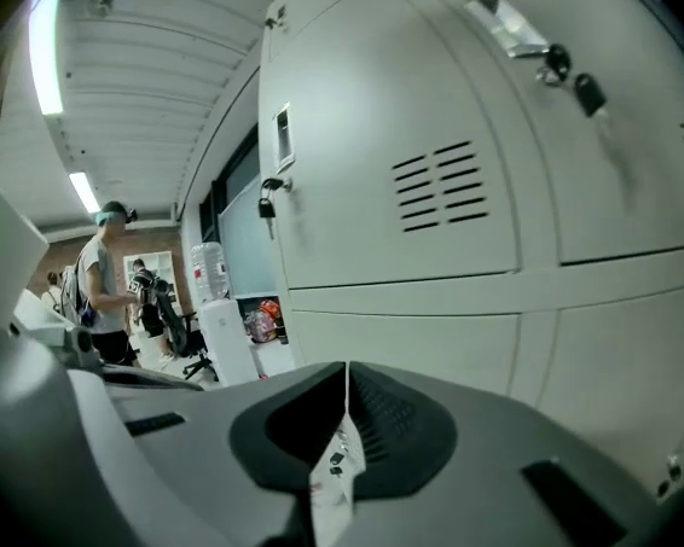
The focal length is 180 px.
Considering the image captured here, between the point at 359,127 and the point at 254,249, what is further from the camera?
the point at 254,249

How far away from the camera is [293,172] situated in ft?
0.71

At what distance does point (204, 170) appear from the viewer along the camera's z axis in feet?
6.84

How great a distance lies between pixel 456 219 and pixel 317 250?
0.480 ft

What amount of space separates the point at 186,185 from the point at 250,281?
7.563 feet

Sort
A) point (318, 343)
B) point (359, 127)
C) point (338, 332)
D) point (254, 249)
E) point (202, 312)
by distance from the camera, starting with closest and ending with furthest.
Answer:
1. point (359, 127)
2. point (338, 332)
3. point (318, 343)
4. point (202, 312)
5. point (254, 249)

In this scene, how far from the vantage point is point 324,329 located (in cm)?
22.4

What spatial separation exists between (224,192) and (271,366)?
2.61 meters

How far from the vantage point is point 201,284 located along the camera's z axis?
4.056 ft

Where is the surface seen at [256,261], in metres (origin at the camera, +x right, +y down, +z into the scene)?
(-0.915, -0.129, 1.854)

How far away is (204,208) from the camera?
2928 mm

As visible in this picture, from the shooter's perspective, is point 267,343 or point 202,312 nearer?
point 202,312

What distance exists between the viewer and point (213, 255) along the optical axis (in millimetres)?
1299

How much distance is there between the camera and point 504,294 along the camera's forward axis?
10.5 centimetres

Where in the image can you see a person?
(103, 284)

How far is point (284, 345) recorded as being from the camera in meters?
1.47

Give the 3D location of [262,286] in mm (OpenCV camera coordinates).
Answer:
(-844, 142, 1853)

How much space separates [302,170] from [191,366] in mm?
2604
